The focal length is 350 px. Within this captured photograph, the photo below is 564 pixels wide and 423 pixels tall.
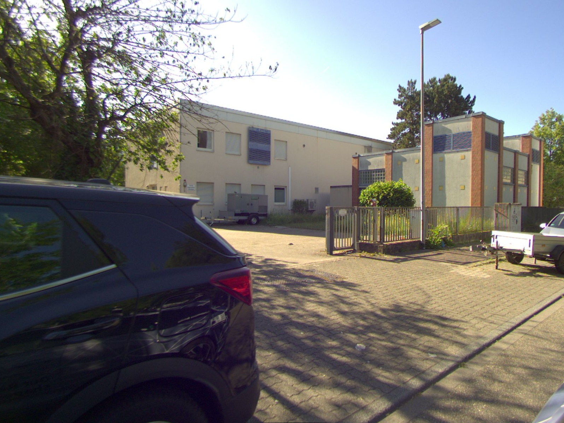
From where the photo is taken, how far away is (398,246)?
10.4m

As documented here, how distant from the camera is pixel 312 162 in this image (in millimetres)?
31050

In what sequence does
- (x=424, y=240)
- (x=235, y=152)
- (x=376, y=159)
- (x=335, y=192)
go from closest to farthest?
(x=424, y=240)
(x=376, y=159)
(x=235, y=152)
(x=335, y=192)

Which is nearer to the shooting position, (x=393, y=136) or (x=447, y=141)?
(x=447, y=141)

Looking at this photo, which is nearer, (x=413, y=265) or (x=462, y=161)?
(x=413, y=265)

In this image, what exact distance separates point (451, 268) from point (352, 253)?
8.56 ft

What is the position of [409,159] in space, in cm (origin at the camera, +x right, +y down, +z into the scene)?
(789, -313, 2137)

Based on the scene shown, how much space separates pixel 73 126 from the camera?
895 cm

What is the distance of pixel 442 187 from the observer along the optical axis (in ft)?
64.9

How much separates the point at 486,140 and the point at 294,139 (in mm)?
15275

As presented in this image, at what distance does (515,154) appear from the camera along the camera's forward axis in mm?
21165

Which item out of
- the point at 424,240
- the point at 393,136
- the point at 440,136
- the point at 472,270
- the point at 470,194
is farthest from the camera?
the point at 393,136

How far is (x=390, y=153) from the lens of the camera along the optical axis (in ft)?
73.2

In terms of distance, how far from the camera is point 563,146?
42743mm

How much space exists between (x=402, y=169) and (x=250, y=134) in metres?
11.6

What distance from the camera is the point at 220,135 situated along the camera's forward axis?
2530 centimetres

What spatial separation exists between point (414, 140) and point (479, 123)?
54.5 feet

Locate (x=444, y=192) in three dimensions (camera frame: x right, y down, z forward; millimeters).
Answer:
(9324, -1034, 19697)

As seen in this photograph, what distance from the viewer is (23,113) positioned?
6.07 m

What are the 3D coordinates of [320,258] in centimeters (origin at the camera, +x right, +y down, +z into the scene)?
(99, 116, 896)

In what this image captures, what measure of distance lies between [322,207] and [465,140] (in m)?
15.0

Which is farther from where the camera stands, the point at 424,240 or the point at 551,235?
the point at 424,240

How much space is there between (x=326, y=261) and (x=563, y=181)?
30.7 m
